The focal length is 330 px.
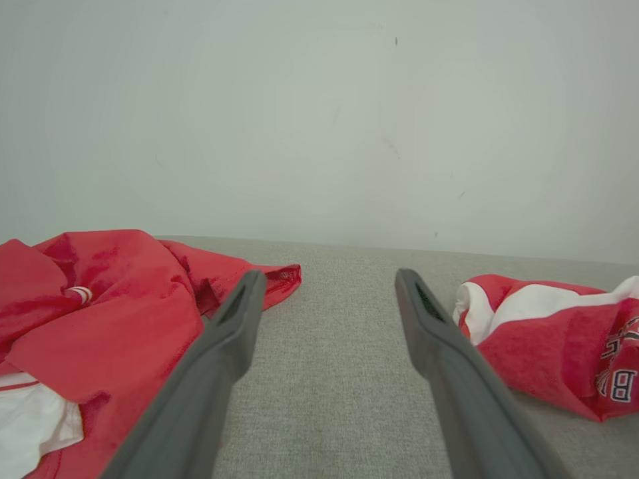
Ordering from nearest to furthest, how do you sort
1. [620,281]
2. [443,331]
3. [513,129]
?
1. [443,331]
2. [620,281]
3. [513,129]

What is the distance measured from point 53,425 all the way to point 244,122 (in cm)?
50.8

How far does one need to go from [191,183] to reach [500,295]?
0.552 meters

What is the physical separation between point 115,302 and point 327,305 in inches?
6.44

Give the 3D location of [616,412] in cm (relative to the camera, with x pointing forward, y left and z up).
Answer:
(19.1, -18.6, -10.9)

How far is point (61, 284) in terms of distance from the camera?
0.225m

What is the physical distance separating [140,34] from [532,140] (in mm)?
691

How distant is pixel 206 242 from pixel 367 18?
42.1 cm

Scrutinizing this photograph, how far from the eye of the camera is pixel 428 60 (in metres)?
0.540

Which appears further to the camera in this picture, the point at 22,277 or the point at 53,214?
the point at 53,214

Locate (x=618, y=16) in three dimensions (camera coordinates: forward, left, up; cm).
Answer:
(51.2, -48.4, 36.3)

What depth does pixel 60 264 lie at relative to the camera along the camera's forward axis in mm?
270

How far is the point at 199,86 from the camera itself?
551mm

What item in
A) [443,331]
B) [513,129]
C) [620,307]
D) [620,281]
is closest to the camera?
[443,331]

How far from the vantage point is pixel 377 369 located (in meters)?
0.228

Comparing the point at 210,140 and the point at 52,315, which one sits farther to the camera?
the point at 210,140

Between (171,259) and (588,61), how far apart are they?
2.335 feet

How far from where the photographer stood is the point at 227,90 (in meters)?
0.553

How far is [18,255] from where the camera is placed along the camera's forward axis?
0.229m

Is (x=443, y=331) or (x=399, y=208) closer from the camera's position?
(x=443, y=331)

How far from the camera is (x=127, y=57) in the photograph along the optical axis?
529mm

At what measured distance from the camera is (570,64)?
54.3 centimetres

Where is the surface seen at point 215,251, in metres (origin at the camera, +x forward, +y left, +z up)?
(0.385, 0.121, -0.015)
